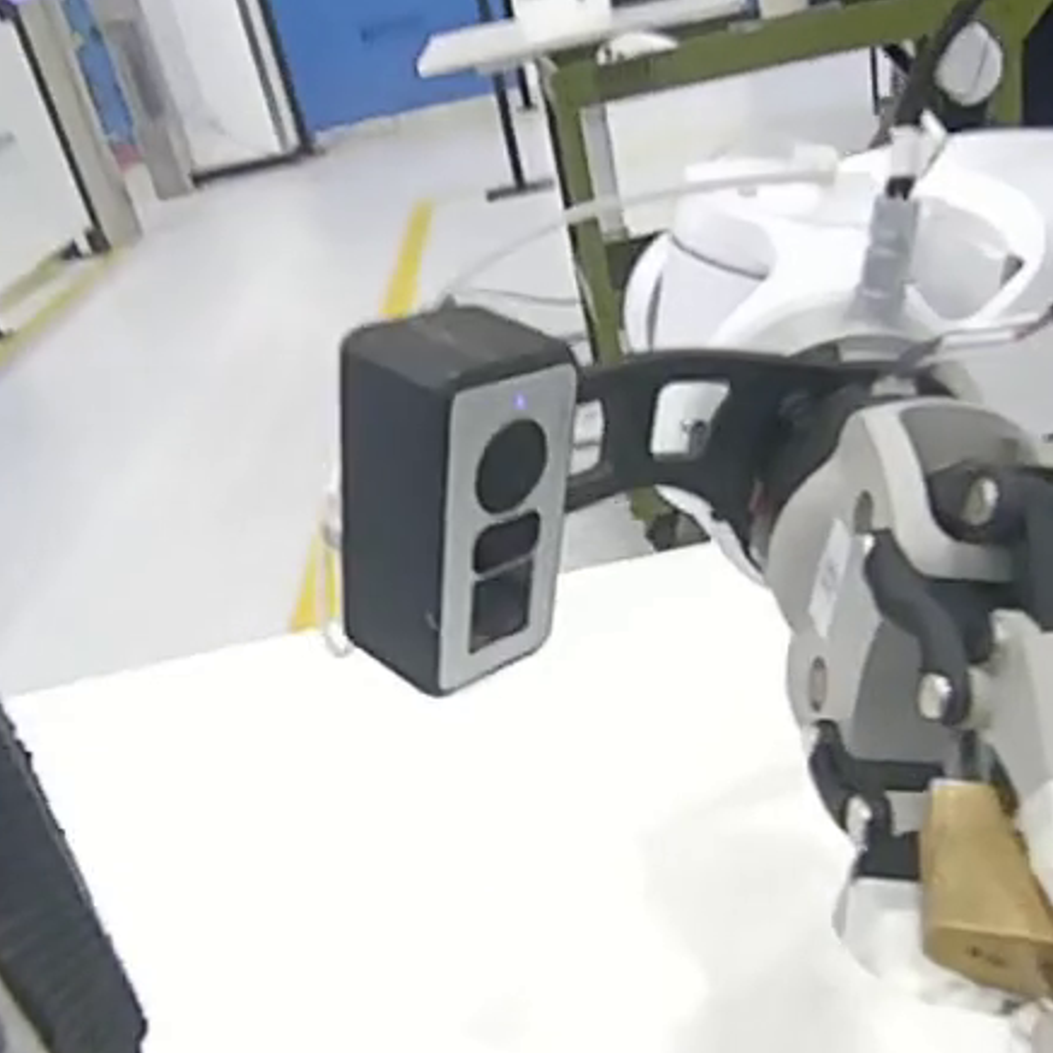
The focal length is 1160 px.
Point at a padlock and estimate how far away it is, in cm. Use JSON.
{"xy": [984, 892], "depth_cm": 16.4}
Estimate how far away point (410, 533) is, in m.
0.203
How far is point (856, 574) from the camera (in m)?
0.219
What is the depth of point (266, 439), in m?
2.887
